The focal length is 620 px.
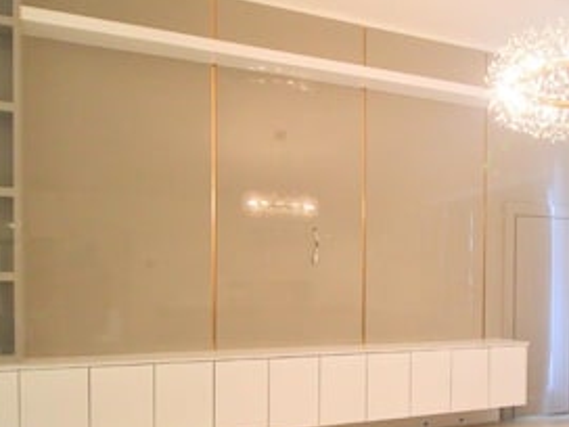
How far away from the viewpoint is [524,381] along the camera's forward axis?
18.5 feet

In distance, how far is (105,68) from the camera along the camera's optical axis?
545 centimetres

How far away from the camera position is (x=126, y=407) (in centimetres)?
476

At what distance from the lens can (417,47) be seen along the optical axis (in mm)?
6068

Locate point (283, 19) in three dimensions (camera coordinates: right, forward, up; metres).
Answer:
(0.06, 5.72, 1.61)

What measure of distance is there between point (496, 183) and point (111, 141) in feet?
11.7

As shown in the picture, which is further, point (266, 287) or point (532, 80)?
point (266, 287)

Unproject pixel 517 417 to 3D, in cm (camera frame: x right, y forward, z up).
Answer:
(243, 597, -213)

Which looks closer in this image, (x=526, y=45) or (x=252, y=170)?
(x=526, y=45)

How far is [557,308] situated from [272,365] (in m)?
3.23

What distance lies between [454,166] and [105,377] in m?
3.68

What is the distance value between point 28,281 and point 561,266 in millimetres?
4926

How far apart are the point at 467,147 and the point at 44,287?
155 inches

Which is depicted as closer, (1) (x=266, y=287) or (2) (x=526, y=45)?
(2) (x=526, y=45)

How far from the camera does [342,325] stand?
5683mm

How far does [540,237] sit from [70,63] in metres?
4.51

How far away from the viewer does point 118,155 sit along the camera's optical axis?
5.39 metres

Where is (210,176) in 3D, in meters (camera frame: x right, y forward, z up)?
(-0.55, 5.54, 0.27)

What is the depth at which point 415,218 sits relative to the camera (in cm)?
600

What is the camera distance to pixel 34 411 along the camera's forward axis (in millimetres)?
4604

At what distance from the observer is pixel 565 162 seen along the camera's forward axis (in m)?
6.42
